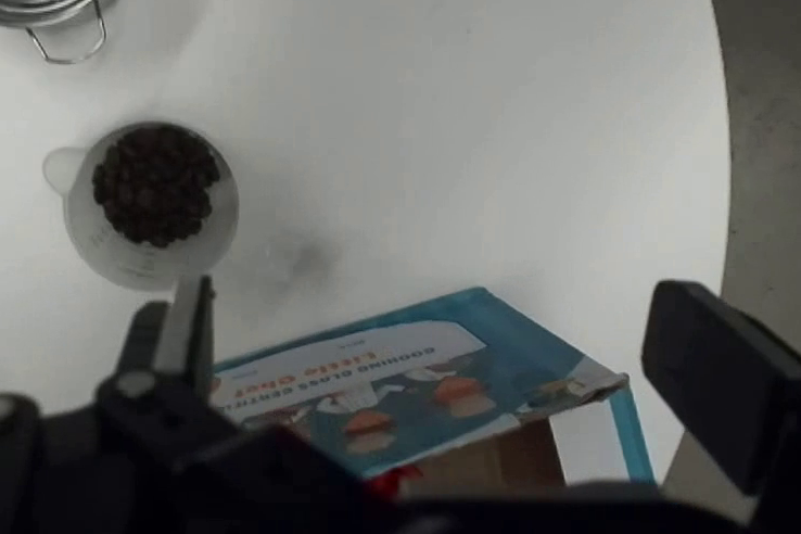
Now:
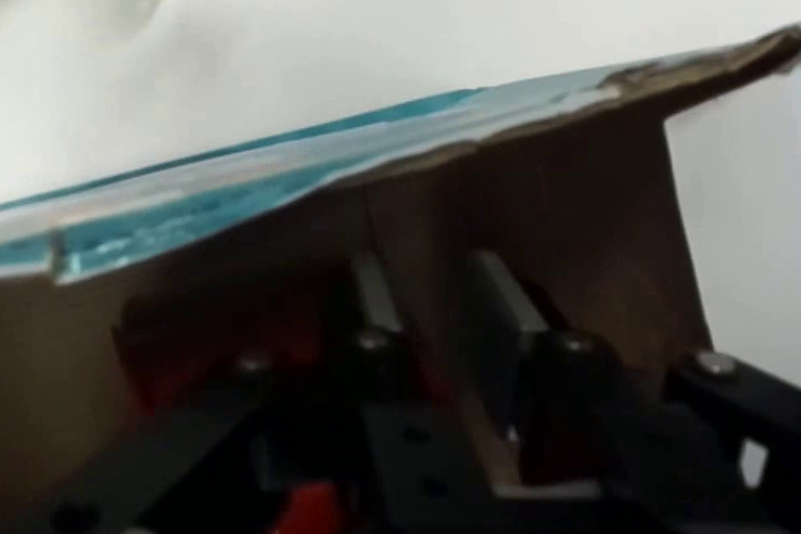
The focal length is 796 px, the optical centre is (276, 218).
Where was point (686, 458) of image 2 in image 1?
on the gripper
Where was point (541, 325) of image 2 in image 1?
on the gripper
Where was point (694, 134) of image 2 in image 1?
[571, 423]
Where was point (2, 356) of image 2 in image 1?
hidden
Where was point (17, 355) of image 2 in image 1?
hidden
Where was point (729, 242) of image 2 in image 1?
[587, 468]
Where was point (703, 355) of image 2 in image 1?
on the gripper
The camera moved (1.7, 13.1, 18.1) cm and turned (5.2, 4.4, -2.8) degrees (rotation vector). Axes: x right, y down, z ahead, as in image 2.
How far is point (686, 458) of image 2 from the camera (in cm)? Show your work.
In image 1: it moves with the camera, so can't triangulate
Depth ≈ 9.5 cm
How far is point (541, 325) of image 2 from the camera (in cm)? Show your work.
In image 1: it moves with the camera, so can't triangulate
Depth ≈ 13.8 cm
